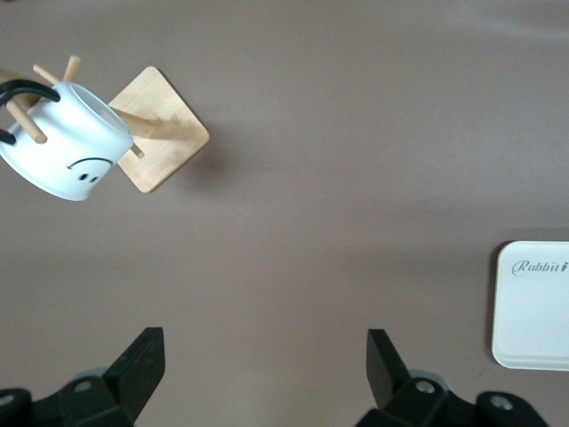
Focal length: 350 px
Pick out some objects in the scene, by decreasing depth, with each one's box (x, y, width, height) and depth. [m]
wooden mug rack: [6, 55, 204, 138]; 0.593 m
white plastic box: [493, 241, 76, 130]; 0.579 m
white mug: [0, 80, 133, 121]; 0.311 m

